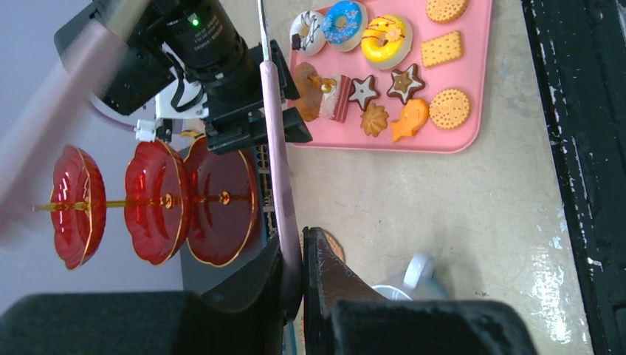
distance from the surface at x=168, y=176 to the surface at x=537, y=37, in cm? Approximately 51.8 cm
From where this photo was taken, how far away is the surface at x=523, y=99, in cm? Approximately 33.7 cm
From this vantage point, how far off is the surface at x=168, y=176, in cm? Approximately 50.2 cm
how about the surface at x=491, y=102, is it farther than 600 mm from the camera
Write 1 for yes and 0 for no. 0
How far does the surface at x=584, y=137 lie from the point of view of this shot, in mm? Approximately 304 mm
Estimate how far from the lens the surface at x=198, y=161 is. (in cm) Approximately 61.0 cm
